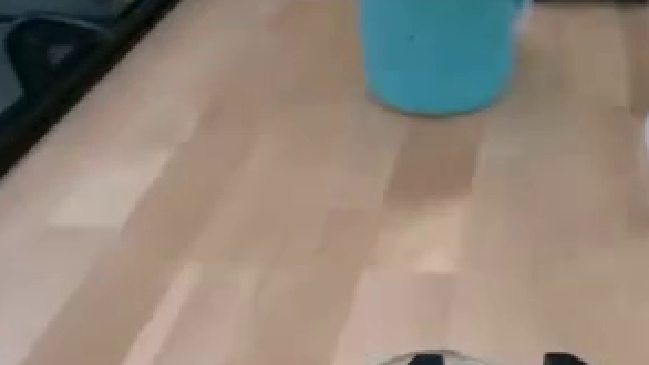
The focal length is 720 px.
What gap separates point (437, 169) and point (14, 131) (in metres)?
0.27

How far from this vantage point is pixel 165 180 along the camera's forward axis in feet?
1.46

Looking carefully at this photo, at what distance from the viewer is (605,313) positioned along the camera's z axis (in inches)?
12.25

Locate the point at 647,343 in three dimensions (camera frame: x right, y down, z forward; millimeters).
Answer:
(141, 70, 293)

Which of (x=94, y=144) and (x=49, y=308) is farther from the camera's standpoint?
(x=94, y=144)

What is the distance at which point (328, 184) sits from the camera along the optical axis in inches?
16.55

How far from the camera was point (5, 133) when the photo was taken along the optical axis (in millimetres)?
479

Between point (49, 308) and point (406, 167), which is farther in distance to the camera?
point (406, 167)

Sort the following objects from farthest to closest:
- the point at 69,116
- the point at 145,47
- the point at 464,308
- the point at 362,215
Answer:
the point at 145,47 → the point at 69,116 → the point at 362,215 → the point at 464,308

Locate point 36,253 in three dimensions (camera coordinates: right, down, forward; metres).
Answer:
(-0.152, 0.039, 0.400)

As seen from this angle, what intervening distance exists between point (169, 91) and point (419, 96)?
18.9 centimetres

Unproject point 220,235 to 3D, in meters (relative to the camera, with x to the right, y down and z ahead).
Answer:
(-0.055, 0.029, 0.394)

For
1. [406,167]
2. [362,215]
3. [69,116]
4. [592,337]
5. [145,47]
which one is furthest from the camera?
[145,47]

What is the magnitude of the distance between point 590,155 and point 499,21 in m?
0.10

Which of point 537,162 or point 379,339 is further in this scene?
point 537,162

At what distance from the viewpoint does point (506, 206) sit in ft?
1.26

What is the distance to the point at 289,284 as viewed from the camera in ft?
1.17

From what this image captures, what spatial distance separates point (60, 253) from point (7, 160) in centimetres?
10.5

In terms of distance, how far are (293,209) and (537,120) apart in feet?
0.55

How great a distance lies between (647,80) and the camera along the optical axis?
477 millimetres

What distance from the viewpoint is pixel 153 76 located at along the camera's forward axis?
563 mm

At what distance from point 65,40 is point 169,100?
0.11 m

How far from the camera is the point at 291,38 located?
59.1 centimetres
